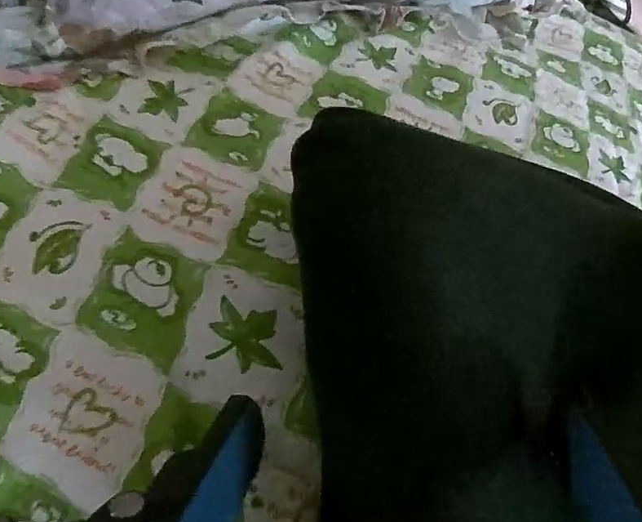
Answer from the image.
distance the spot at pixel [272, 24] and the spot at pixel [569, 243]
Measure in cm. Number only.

21.1

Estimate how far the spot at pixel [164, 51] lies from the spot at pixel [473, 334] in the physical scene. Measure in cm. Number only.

21.4

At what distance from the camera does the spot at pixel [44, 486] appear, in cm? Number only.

12.4

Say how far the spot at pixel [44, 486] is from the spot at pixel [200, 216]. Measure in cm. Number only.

11.4

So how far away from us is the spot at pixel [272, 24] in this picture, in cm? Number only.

26.6

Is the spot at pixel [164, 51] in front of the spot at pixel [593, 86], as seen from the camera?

Yes

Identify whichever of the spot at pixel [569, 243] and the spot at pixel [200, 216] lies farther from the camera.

spot at pixel [200, 216]

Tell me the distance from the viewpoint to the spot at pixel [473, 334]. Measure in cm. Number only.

11.4

